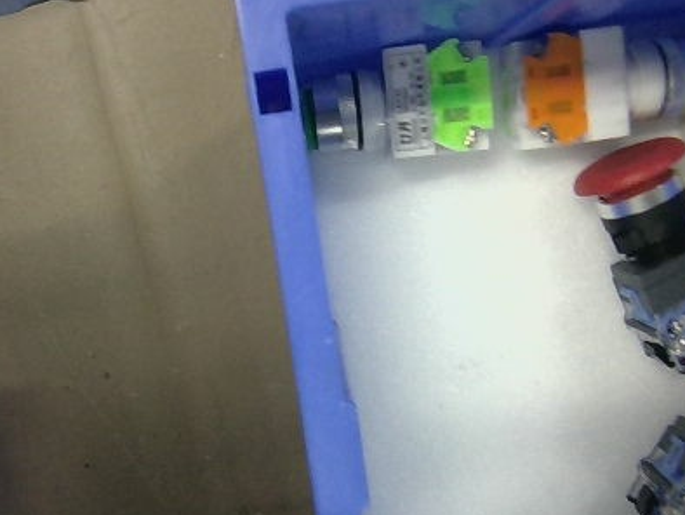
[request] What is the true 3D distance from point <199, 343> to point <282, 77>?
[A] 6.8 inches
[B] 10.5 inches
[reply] [A] 6.8 inches
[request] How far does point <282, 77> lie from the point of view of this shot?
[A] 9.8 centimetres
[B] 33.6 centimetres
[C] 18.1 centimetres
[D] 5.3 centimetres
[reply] [C] 18.1 centimetres
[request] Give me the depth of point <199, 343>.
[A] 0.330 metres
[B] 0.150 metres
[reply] [A] 0.330 metres
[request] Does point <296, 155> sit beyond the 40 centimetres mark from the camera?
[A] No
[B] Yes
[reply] [A] No
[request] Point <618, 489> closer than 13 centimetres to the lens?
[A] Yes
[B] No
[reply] [B] No
